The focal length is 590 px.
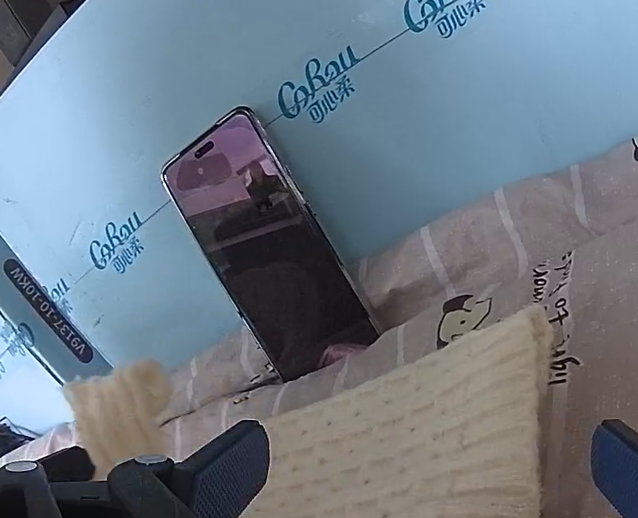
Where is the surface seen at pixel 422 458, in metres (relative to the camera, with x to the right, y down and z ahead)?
(0.034, 0.067, 0.192)

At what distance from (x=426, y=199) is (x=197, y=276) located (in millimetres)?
158

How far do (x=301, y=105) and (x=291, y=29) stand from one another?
45 mm

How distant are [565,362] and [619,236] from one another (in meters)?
0.056

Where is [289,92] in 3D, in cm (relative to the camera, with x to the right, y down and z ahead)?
(-1.9, -9.6, 33.5)

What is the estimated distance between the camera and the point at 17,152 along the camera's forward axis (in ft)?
1.242

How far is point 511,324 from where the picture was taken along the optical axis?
0.695 feet

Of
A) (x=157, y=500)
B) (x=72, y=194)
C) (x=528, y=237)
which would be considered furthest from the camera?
(x=72, y=194)

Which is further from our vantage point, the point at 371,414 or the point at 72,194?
the point at 72,194

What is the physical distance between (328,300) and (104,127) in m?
0.182

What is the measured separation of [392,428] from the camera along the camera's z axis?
0.717ft

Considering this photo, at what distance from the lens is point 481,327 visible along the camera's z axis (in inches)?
9.45

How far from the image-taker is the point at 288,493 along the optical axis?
0.751 feet

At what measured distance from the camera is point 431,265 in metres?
0.326

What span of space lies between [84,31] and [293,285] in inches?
8.20

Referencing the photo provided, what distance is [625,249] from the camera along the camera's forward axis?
207 mm

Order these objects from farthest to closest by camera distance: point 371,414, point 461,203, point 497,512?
point 461,203 → point 371,414 → point 497,512

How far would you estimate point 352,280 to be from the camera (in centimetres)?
33.3

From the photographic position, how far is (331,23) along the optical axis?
31.6 cm

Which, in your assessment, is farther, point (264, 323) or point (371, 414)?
point (264, 323)

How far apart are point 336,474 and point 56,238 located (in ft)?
0.932

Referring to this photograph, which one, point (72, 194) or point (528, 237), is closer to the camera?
point (528, 237)

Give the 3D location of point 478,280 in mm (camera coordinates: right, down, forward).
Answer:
(83, 11, 303)
